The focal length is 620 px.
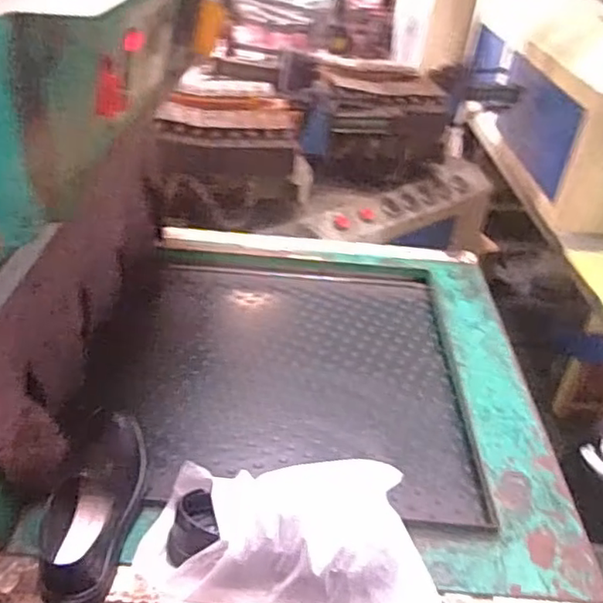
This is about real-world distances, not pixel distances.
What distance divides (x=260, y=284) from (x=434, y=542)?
29.60 inches

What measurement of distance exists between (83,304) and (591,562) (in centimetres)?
84.0

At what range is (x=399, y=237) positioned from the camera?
2368 millimetres

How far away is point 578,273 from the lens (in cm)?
183.7

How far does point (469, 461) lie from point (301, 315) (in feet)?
1.56

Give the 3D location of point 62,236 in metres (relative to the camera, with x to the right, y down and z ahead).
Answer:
(-0.320, -0.078, 0.839)

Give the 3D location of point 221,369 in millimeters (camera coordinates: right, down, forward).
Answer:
(-145, 131, 1100)

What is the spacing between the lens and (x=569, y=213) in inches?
84.35

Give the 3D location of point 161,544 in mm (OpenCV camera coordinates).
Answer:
(-175, 304, 715)

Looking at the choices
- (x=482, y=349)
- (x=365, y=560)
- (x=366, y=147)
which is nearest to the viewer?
(x=365, y=560)

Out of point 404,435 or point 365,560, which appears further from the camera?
point 404,435

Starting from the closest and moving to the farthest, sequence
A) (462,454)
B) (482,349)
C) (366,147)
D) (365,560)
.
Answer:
1. (365,560)
2. (462,454)
3. (482,349)
4. (366,147)

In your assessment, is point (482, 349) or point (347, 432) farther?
point (482, 349)

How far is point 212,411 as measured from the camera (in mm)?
995

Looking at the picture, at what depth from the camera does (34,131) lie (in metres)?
0.54

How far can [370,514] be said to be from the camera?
0.72 metres

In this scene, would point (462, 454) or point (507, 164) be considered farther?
point (507, 164)

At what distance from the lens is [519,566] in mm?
748

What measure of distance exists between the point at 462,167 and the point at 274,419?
5.686 ft

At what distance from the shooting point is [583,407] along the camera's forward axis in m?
2.19

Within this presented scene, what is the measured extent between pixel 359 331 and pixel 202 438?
43.0 centimetres

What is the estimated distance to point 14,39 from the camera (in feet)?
1.68

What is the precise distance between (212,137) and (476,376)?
1063mm
